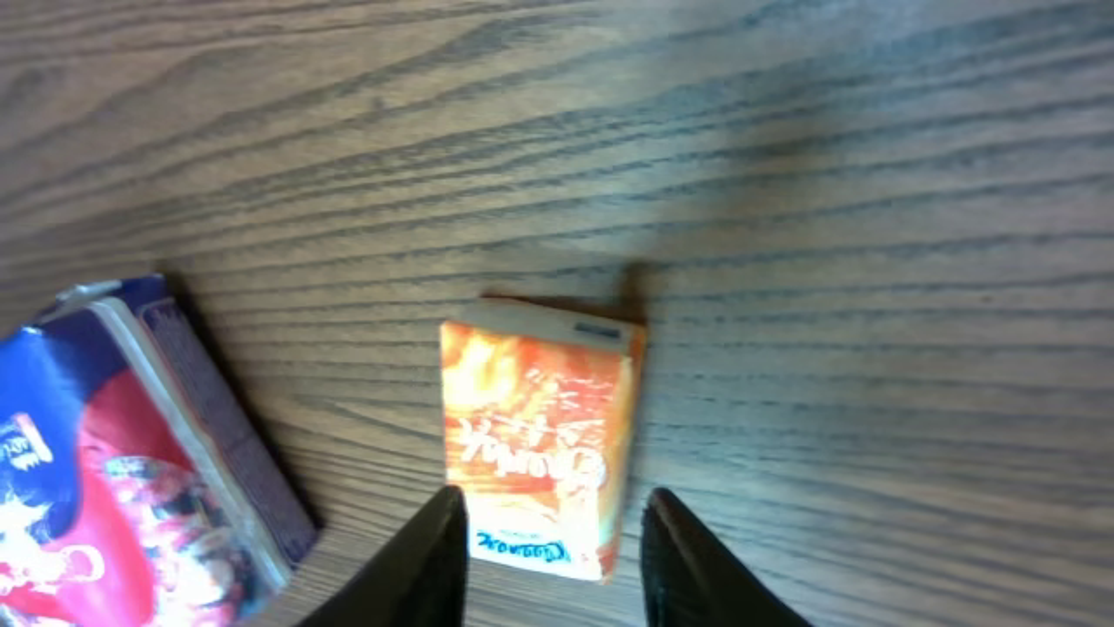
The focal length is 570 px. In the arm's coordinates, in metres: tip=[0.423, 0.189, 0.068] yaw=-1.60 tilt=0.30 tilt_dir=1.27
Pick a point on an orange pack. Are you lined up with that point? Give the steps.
Orange pack: pixel (540, 363)
Going straight down, the gripper lands at: (598, 414)
Error right in the image ≈ -0.013 m
Error up in the image ≈ 0.011 m
Image right, in the arm's axes = (cos(yaw), sin(yaw)) = (cos(-1.60), sin(-1.60)) = (-0.029, -1.000)
Image up, in the arm's axes = (-sin(yaw), cos(yaw)) = (1.000, -0.029)
Move = error right * image right + error up * image up = -0.013 * (-0.029, -1.000) + 0.011 * (1.000, -0.029) = (0.011, 0.013) m
Goal = tip + move = (0.423, 0.189) + (0.011, 0.013) = (0.434, 0.202) m
Distance to move = sqrt(0.011^2 + 0.013^2) = 0.017 m
Lined up (within 0.02 m)? 0.017 < 0.02, so yes
